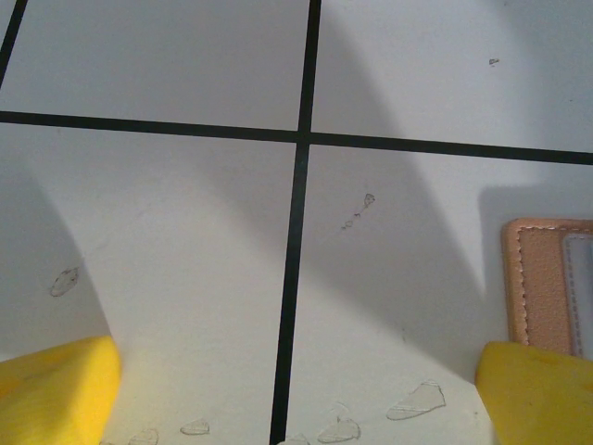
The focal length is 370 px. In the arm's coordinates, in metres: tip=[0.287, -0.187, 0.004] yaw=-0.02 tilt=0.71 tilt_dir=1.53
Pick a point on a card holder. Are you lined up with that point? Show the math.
Card holder: at (547, 279)
Going straight down, the gripper lands at: (300, 357)
Error right in the image ≈ 0.065 m
Error up in the image ≈ 0.020 m
Image right, in the arm's axes = (cos(yaw), sin(yaw)) = (cos(-0.02), sin(-0.02)) = (1.000, -0.020)
Image up, in the arm's axes = (-sin(yaw), cos(yaw)) = (0.020, 1.000)
Move = error right × image right + error up × image up = 0.065 × (1.000, -0.020) + 0.020 × (0.020, 1.000) = (0.065, 0.019) m
Goal = tip + move = (0.287, -0.187) + (0.065, 0.019) = (0.352, -0.168) m
Length of the move = √(0.065² + 0.019²) = 0.068 m
Lined up (within 0.02 m)? 0.068 ≥ 0.02, so no
